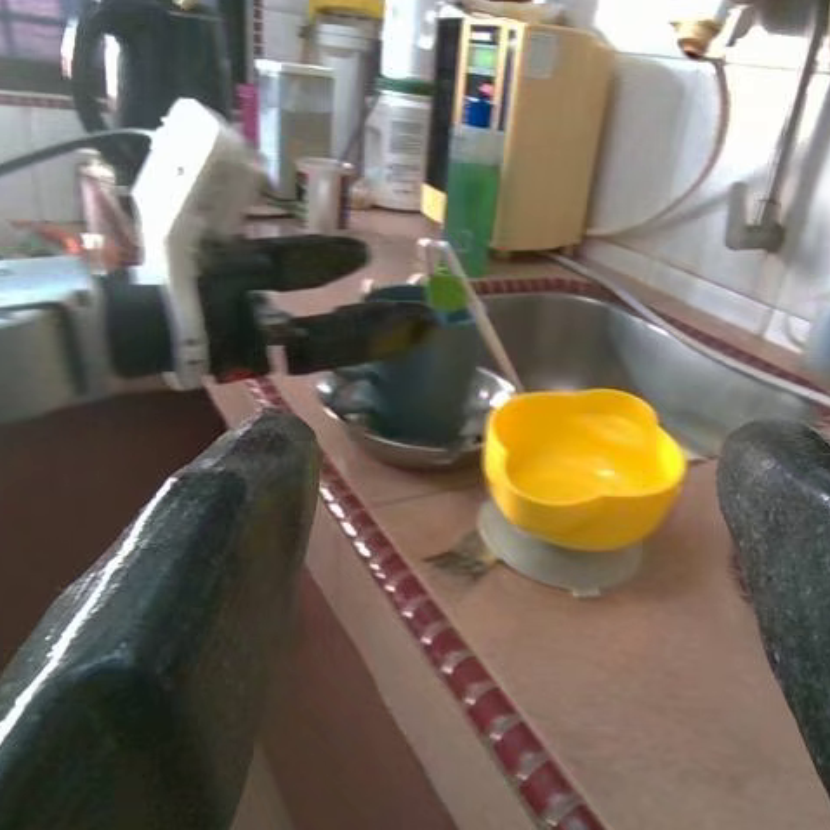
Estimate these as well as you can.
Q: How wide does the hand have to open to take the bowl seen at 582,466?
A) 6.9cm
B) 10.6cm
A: B)
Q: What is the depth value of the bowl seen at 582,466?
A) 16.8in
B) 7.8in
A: A)
